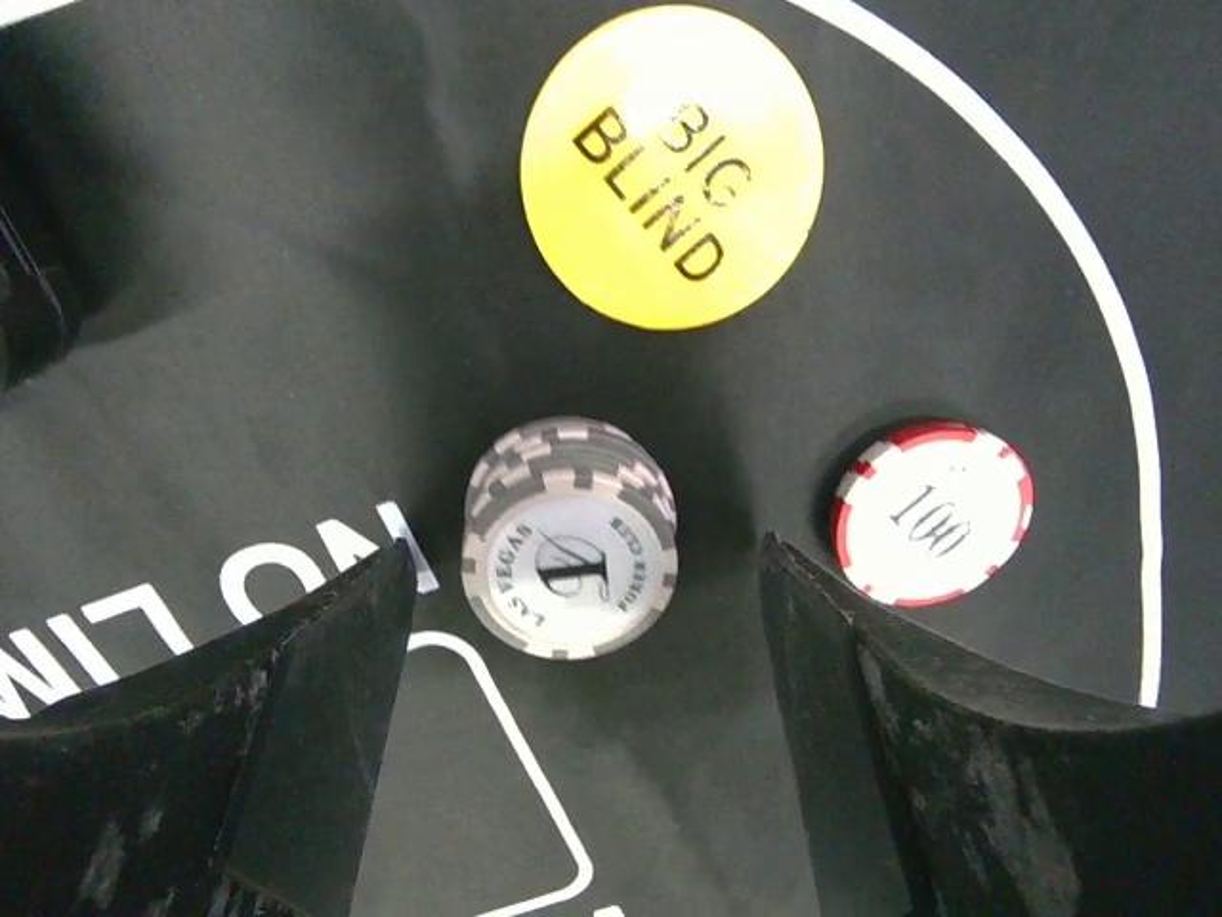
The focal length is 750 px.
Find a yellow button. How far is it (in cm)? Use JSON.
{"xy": [673, 167], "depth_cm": 12.4}
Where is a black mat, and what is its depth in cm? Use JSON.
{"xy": [228, 287], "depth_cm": 12.8}
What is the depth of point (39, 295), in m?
0.11
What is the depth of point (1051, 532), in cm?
16.6
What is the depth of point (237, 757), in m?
0.08
